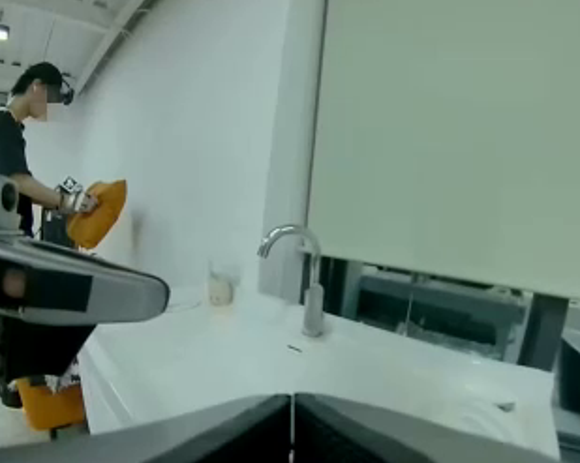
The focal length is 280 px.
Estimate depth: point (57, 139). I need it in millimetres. 3217
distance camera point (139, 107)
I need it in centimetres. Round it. 167
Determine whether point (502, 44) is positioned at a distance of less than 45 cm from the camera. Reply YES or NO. NO
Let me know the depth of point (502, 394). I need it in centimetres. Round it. 38
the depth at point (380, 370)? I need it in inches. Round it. 20
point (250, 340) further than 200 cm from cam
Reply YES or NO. NO
